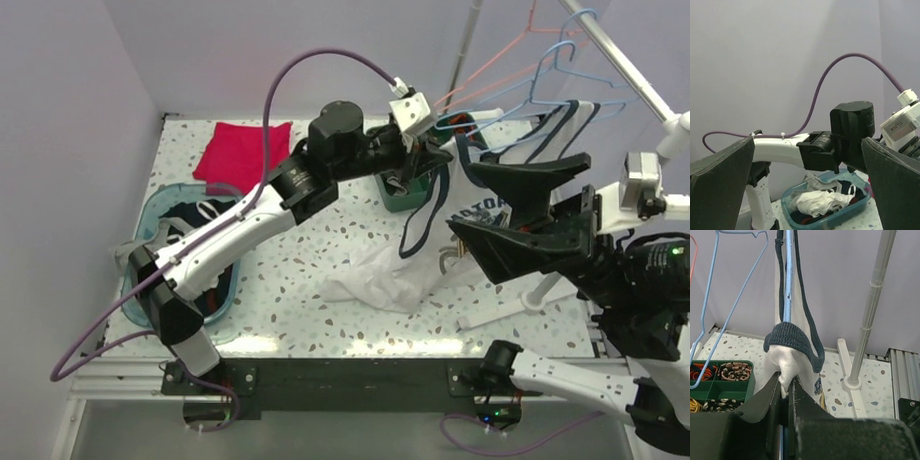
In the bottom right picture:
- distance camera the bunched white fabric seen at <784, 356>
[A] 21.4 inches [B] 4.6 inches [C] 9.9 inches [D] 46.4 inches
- B
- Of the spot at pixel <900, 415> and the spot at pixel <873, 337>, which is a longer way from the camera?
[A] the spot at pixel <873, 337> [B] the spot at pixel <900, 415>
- A
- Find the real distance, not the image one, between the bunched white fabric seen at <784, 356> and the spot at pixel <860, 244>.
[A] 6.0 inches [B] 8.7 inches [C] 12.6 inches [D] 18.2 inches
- D
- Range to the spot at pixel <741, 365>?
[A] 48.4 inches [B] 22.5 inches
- B
